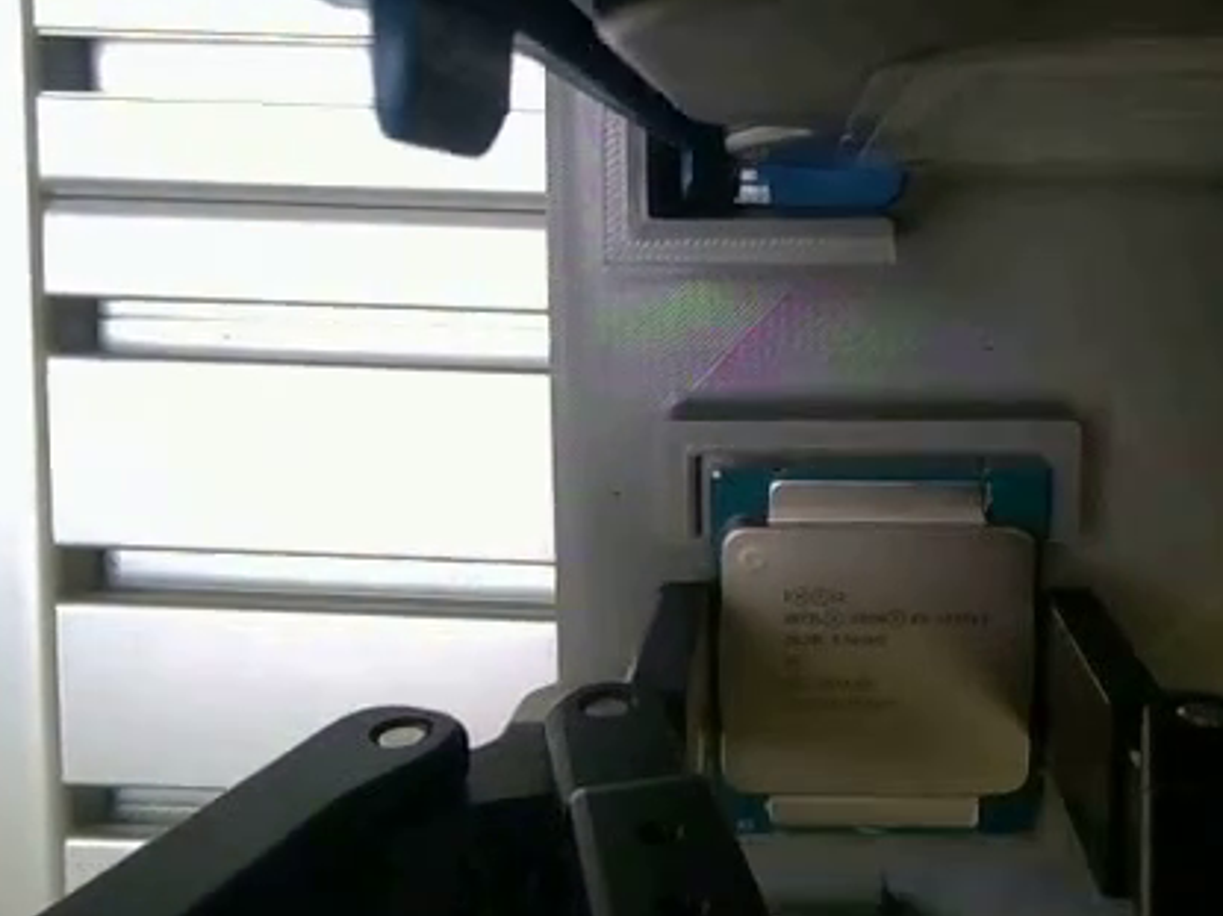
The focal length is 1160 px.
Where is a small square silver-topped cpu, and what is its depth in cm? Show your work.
Location: (876, 640)
Endpoints: (878, 522), (878, 799)
Size in the image = 799 − 522 = 277 px
Real size ≈ 3.5 cm
Depth = focal length × real size ÷ size in the image = 1160 × 3.5 ÷ 277 = 14.7 cm
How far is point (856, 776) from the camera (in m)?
0.145
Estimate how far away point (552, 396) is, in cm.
17.1
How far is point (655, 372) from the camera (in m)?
0.169
